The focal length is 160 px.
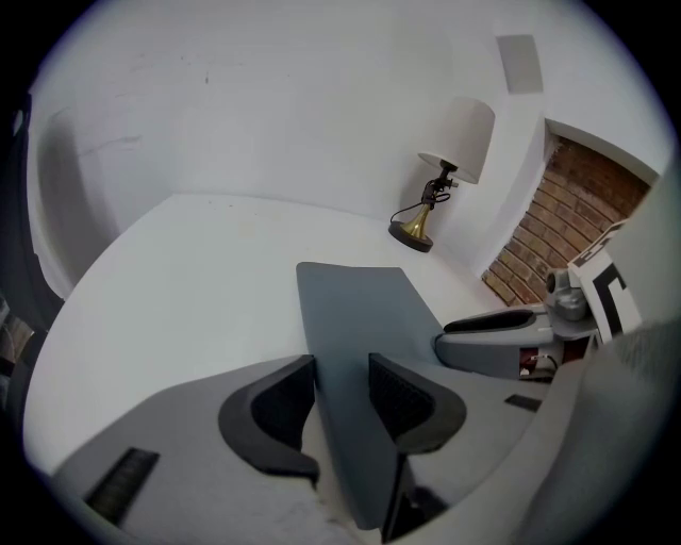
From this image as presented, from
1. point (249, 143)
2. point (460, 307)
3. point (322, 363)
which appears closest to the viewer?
point (322, 363)

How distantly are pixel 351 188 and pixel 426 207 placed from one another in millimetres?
202

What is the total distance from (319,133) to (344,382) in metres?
0.443

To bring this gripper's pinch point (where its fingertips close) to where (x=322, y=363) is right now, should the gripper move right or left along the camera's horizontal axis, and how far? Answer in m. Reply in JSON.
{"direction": "left", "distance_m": 0.024}

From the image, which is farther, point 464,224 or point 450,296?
point 464,224

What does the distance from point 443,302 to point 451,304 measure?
0.021 meters

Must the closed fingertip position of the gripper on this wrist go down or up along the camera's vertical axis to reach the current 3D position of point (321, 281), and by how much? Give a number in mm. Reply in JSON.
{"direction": "up", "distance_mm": 44}

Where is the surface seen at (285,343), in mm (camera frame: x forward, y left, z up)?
(120, 46, -58)

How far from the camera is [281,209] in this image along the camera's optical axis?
0.323 m

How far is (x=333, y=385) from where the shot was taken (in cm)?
11.1

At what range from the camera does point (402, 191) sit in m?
0.446

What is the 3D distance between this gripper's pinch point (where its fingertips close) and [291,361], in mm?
45

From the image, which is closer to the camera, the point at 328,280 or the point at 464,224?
the point at 328,280

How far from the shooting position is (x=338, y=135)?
1.006ft

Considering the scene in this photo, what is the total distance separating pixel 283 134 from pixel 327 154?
0.360 feet

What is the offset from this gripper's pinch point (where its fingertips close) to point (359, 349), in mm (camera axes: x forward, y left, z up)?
(19, -6, -13)

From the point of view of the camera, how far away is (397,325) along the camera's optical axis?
151mm

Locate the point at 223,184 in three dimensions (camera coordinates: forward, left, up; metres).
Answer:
(0.295, 0.277, 0.204)

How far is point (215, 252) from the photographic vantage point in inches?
6.60

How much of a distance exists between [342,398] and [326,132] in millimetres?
459

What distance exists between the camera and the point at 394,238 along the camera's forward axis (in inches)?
15.52

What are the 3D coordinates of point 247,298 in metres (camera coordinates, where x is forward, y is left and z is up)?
(0.138, 0.091, -0.025)

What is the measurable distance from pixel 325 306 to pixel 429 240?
0.399m

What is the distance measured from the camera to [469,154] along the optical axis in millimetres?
232

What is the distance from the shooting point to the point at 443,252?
1.513ft

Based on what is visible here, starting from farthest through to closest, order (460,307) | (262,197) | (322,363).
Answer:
(262,197)
(460,307)
(322,363)

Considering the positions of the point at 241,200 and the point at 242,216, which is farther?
the point at 241,200
